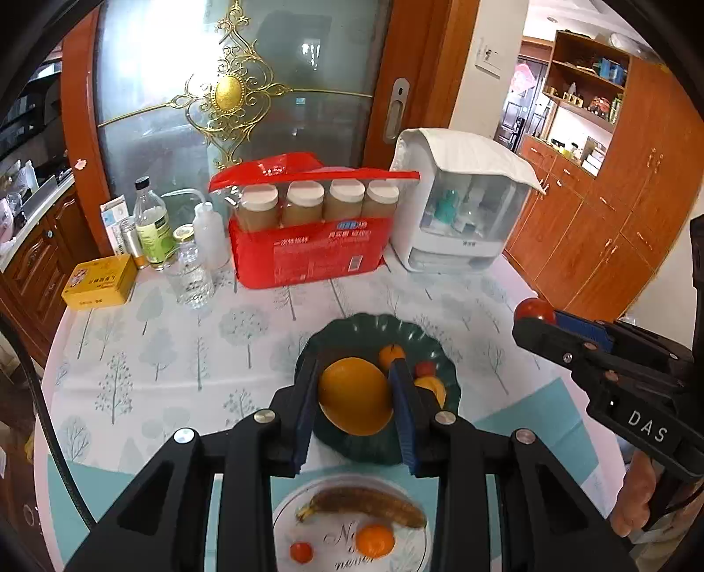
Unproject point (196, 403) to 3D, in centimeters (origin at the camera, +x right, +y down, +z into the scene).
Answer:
(-21.8, 14.9, 31.7)

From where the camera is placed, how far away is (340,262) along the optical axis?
49.0cm

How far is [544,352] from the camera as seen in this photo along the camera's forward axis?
10.8cm

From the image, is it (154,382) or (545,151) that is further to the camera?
(545,151)

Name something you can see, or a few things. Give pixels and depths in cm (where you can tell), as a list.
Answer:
- yellow box (99, 282)
- yellow-orange fruit (354, 395): 10.6 cm
- dark green leaf plate (436, 348): 41.7 cm
- white round plate (423, 550)
- brown banana (365, 506): 24.0 cm
- white plastic cabinet (462, 207): 48.2 cm

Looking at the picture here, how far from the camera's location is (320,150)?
20.92 inches

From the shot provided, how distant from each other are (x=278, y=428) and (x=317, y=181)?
1.213ft

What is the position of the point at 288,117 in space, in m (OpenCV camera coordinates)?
(-0.126, -0.367, 0.451)

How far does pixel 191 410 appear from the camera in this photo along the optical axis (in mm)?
308

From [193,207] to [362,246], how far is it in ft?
1.150

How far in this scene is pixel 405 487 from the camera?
0.935 ft

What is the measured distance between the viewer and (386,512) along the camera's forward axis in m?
0.237

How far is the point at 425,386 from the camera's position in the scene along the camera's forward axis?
1.097 ft

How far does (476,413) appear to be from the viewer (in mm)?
369

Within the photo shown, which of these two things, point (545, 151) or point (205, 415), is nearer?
point (205, 415)

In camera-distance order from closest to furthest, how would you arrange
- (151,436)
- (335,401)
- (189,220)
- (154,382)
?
(335,401) → (151,436) → (154,382) → (189,220)

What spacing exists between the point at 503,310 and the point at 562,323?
18.12 inches

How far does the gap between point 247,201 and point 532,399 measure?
57.5cm
